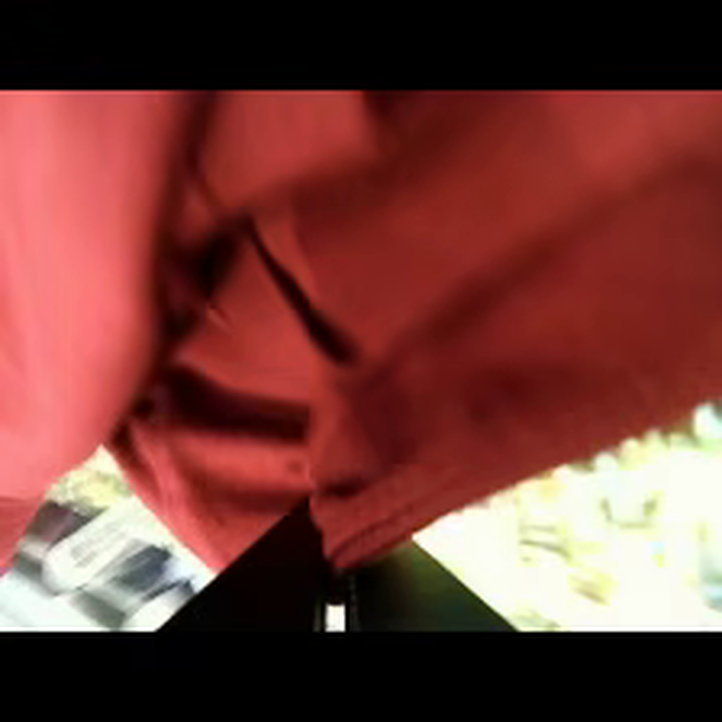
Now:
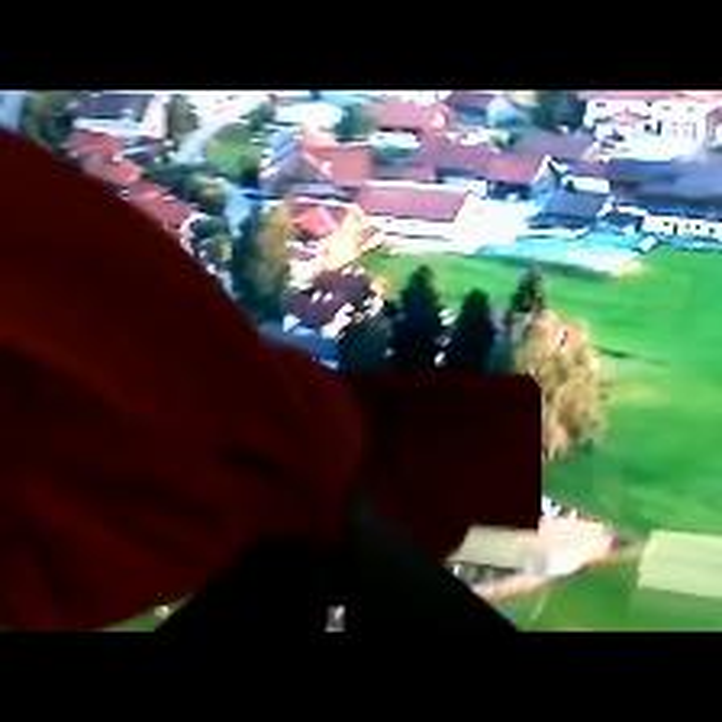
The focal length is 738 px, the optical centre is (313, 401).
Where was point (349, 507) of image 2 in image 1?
on the gripper
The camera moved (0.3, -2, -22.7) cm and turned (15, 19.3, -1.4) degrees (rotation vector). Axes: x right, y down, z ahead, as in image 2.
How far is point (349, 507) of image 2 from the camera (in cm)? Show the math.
Match in image 1: it moves with the camera, so can't triangulate
Depth ≈ 15.0 cm
